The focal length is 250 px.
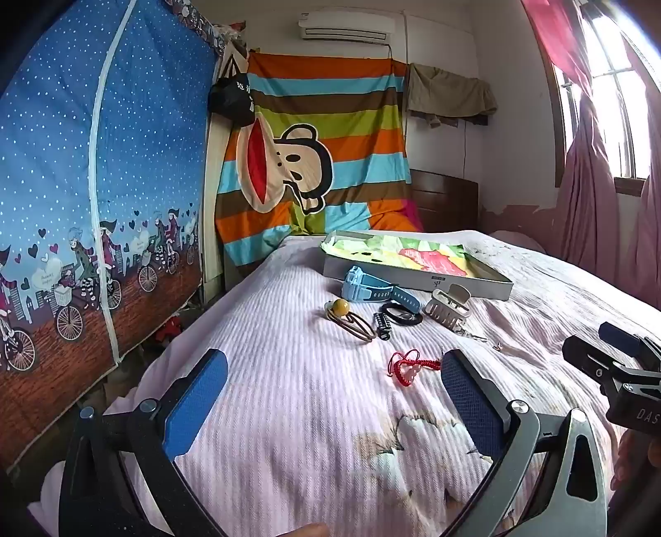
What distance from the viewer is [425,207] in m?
1.814

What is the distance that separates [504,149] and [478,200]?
0.522m

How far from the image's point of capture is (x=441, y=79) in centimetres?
144.7

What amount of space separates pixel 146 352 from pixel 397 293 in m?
1.074

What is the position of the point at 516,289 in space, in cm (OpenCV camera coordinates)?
(37.7, 2.2, 42.1)

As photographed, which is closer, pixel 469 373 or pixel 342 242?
pixel 469 373

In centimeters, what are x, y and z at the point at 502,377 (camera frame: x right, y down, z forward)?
(16.2, 9.4, 18.7)

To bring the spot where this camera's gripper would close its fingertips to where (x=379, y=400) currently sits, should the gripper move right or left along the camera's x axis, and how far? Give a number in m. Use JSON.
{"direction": "right", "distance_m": 0.036}

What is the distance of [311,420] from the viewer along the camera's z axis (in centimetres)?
13.9

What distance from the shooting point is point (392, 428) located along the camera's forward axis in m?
0.152

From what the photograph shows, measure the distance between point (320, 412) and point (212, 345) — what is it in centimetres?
11.8

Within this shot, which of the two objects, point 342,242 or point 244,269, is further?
point 244,269

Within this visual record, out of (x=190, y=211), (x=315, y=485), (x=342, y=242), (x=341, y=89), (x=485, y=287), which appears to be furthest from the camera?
(x=341, y=89)

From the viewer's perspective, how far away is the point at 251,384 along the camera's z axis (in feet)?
0.510

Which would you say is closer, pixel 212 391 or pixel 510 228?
pixel 212 391

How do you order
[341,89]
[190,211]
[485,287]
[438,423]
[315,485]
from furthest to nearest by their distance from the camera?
[341,89]
[190,211]
[485,287]
[438,423]
[315,485]

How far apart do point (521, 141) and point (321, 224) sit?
1.574 metres

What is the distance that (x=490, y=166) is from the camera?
5.394ft

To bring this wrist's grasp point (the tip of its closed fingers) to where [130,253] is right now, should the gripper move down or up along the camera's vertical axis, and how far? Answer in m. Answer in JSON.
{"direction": "up", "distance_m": 0.114}

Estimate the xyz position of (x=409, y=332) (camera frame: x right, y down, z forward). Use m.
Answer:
(0.088, 0.061, 0.278)

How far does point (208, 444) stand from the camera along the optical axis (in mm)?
110

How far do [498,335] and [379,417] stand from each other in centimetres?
24.0

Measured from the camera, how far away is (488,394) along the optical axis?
7.0cm

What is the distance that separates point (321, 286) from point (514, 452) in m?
0.314

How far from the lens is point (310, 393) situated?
15.9 centimetres

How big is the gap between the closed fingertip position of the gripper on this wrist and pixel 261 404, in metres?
0.064

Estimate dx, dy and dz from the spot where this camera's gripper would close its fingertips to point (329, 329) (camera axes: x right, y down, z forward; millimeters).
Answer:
(-2, 14, 112)
